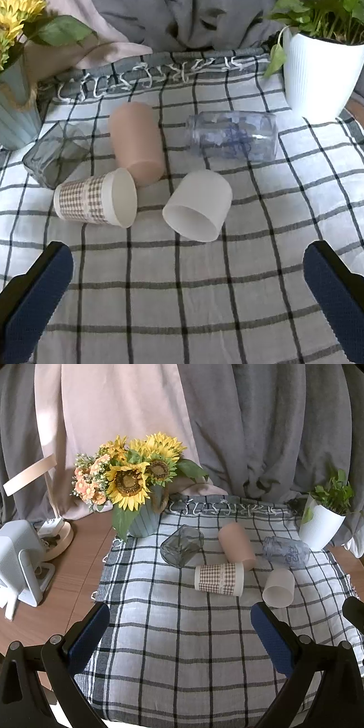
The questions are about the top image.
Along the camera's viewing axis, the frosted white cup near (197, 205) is 299 mm out.
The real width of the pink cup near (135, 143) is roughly 67 mm.
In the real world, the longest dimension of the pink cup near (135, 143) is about 123 mm.
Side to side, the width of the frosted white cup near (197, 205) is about 64 mm.
